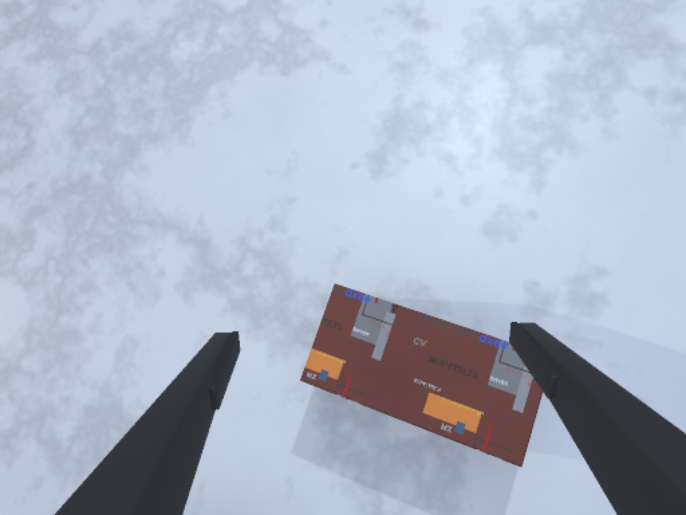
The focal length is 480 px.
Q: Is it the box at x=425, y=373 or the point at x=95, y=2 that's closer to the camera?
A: The box at x=425, y=373.
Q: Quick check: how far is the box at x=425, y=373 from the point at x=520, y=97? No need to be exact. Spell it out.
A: One hundred seventy-four millimetres.
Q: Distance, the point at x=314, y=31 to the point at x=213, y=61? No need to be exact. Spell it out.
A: Seventy millimetres.
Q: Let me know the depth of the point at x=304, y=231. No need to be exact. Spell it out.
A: Two hundred eighty-five millimetres.
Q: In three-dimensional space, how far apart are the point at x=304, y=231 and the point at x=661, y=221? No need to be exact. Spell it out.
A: One hundred ninety-four millimetres.
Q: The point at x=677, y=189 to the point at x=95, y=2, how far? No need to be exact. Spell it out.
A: Four hundred one millimetres.
